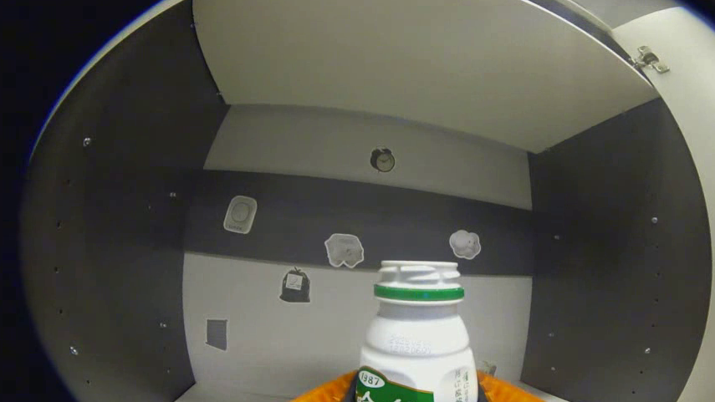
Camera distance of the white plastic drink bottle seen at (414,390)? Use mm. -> 71 mm
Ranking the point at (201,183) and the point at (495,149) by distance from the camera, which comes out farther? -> the point at (495,149)
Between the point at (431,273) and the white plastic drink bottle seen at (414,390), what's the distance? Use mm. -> 52 mm
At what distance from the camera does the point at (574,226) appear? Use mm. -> 272 mm
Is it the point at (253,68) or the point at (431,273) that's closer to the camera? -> the point at (431,273)
